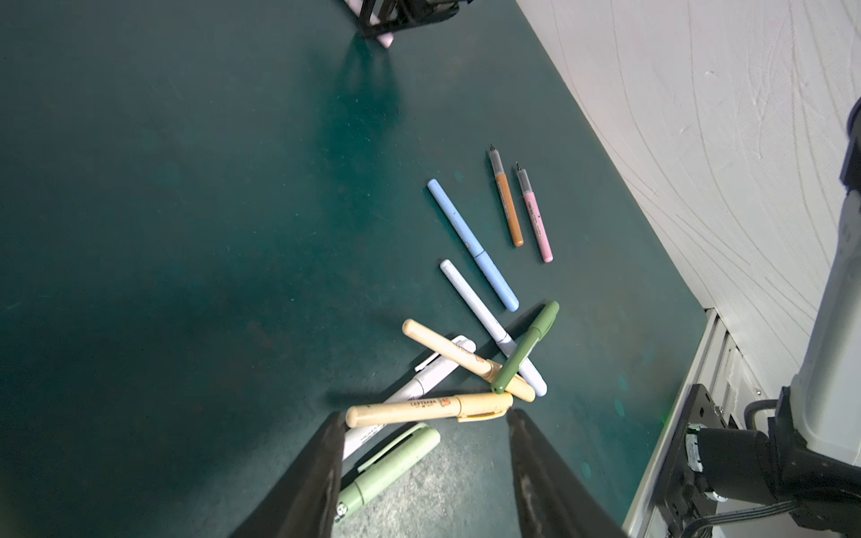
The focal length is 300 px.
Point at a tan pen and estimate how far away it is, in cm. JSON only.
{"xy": [473, 408], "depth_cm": 21.6}
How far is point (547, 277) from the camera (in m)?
0.336
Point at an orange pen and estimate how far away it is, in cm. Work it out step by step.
Location: (506, 200)
Opposite edges: (491, 144), (519, 246)
Size in pixels = √((519 − 491)² + (246 − 144)²) = 106 px
Actual size ≈ 12.1 cm
Depth = focal length × actual size / size in pixels = 300 × 12.1 / 106 = 34.2 cm
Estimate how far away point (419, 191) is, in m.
0.285
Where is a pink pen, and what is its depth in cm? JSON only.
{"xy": [521, 172], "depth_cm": 37.1}
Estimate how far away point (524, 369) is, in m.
0.259
